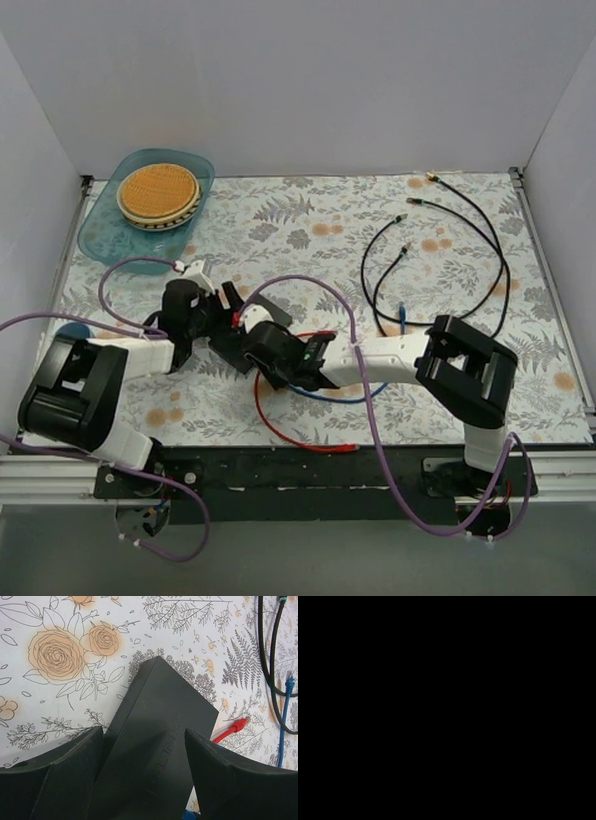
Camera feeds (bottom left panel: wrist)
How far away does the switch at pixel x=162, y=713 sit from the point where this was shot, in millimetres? 159 mm
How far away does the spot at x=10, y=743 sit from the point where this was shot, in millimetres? 121 mm
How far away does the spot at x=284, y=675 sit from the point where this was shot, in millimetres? 365 mm
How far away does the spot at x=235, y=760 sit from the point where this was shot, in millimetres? 81 mm
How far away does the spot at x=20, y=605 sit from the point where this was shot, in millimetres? 125 mm
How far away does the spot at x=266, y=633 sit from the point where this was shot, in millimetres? 322 mm
